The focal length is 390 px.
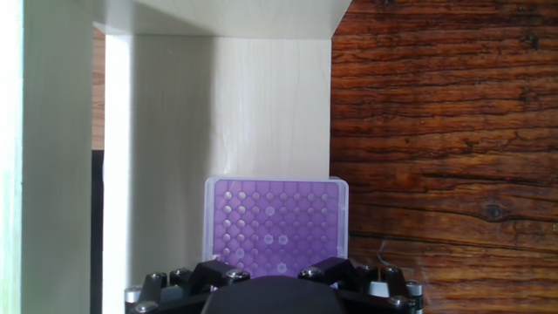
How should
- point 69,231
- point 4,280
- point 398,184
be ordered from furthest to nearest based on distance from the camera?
point 398,184 → point 69,231 → point 4,280

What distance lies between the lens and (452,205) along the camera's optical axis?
56.4 cm

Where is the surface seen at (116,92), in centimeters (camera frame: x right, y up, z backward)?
(-12.2, 4.5, -29.3)

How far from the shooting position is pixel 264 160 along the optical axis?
11.66 inches

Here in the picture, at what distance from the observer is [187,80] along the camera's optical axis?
0.964ft

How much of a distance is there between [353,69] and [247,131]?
312mm

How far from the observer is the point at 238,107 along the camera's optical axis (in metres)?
0.295

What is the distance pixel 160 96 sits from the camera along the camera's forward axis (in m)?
0.294

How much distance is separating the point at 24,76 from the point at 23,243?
7.5cm

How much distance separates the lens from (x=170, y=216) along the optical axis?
11.62 inches

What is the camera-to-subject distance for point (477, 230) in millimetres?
566

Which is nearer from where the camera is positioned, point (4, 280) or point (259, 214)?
point (4, 280)

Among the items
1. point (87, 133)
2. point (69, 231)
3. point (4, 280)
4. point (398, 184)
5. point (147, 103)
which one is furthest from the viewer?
point (398, 184)

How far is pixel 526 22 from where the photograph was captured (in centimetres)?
56.6

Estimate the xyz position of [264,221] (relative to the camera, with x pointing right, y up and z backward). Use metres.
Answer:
(-0.010, -0.040, -0.234)

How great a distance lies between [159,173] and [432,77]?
426 millimetres

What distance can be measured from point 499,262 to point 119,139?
53.8 cm

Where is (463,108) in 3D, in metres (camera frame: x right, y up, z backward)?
(0.259, 0.064, -0.564)

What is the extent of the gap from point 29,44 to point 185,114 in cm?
12.5

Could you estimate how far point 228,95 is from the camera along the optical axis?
0.295 metres

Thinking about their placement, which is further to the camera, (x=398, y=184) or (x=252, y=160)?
(x=398, y=184)

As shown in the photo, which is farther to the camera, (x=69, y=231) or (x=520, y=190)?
(x=520, y=190)

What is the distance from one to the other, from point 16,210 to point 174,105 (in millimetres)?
140
